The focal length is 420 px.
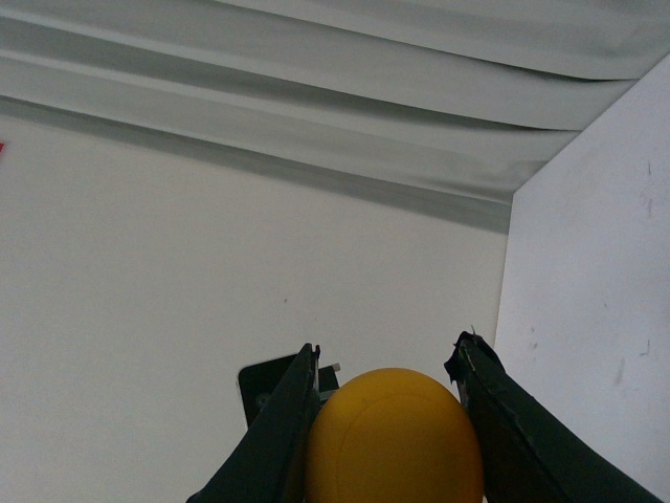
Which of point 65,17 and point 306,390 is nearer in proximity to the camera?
point 306,390

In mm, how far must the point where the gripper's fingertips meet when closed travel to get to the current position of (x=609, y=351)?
498

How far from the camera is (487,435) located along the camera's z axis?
8.0 cm

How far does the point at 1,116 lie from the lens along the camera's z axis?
861mm

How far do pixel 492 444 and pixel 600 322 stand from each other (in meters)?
0.523

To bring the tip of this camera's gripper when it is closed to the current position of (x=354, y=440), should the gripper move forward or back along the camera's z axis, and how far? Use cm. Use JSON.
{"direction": "back", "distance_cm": 2.1}

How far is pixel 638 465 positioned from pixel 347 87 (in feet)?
1.794

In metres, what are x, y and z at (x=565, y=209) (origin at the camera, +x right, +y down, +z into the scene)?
(0.355, -0.073, 0.638)

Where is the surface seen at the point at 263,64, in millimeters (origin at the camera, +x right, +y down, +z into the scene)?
(-97, -257, 554)

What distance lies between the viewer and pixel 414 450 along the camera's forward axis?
8.0 centimetres

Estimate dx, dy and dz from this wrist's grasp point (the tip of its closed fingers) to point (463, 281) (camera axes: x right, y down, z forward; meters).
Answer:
(0.247, 0.027, 0.731)

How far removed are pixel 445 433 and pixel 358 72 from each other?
1.763ft

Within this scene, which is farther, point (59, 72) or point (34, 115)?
point (34, 115)

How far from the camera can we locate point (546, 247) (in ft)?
2.216

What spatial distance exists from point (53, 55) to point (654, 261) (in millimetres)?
845

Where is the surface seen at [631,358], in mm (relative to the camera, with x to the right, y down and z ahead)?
(318, 110, 444)

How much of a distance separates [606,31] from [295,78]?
369 millimetres

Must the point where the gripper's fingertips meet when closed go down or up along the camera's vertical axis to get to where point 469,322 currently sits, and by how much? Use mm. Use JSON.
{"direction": "down", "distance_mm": 106}

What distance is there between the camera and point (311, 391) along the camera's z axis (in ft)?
0.264

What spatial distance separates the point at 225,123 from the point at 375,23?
36.5cm

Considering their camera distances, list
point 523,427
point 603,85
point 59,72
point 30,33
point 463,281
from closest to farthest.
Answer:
point 523,427 → point 603,85 → point 30,33 → point 59,72 → point 463,281

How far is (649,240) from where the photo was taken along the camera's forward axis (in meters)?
0.453

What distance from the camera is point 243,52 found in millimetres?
540

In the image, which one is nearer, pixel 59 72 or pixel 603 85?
pixel 603 85

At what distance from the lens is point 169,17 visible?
19.89 inches

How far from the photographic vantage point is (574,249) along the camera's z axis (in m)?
0.597

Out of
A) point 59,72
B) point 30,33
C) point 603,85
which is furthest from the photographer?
point 59,72
